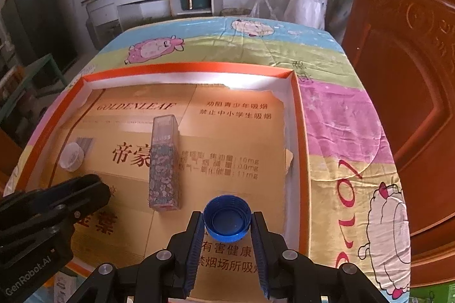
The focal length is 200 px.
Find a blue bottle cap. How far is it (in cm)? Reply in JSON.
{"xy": [228, 215], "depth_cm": 12.9}
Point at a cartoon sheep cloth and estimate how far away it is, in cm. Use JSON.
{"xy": [147, 50], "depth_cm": 29.9}
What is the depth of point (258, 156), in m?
0.170
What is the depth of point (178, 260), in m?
0.076
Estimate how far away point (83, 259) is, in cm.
12.6
